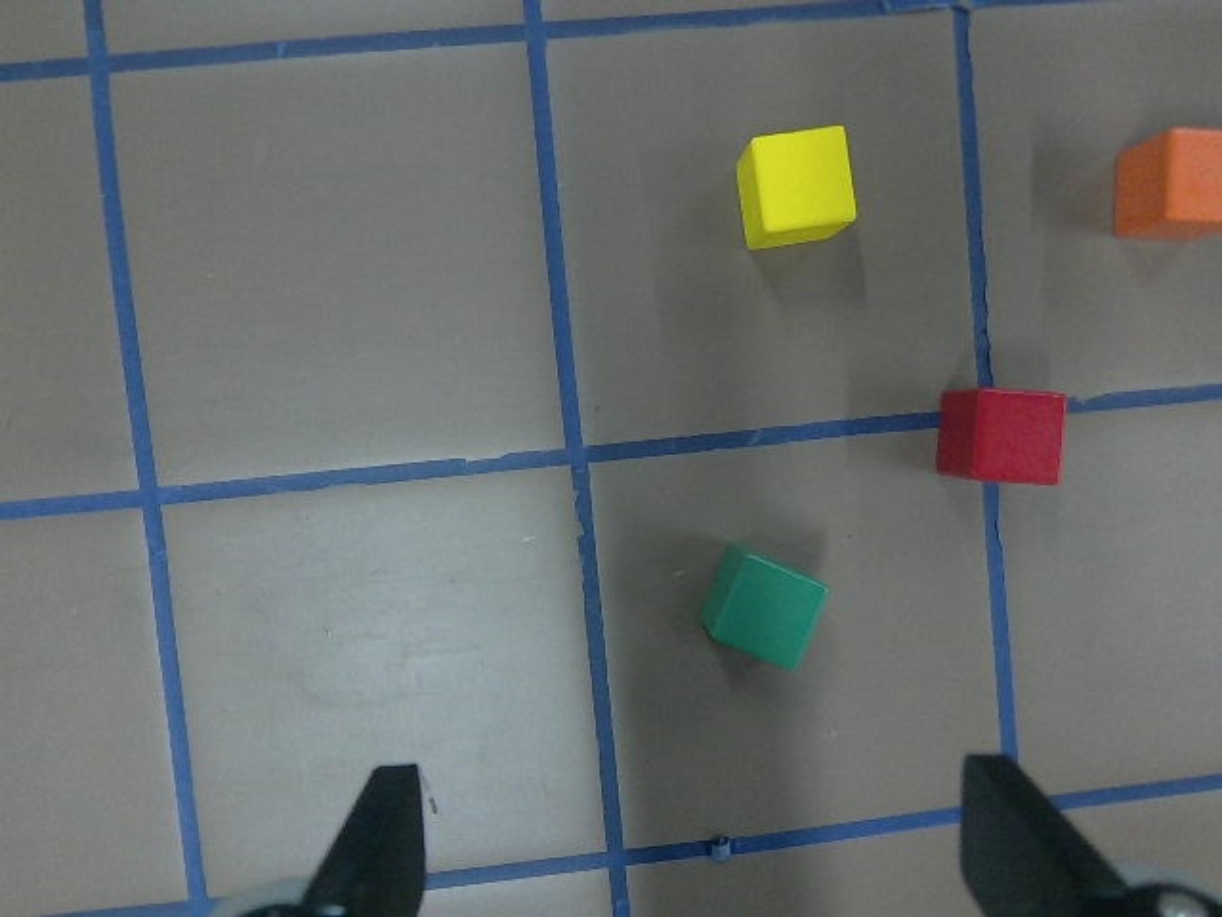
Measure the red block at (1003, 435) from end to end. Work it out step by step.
True span ≈ 6.3 cm
Opposite edges: (941, 431), (1063, 439)
Apparent span = sqrt((1063 - 941)^2 + (439 - 431)^2) = 122 px
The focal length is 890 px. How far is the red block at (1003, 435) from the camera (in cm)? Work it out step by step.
Distance from the camera = focal length * true span / apparent span = 890 * 6.3 / 122 = 46.0 cm
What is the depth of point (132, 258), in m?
0.481
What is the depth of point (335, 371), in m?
0.493
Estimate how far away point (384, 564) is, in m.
0.503
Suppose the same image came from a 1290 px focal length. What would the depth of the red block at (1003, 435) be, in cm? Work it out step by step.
Distance from the camera = focal length * true span / apparent span = 1290 * 6.3 / 122 = 66.6 cm
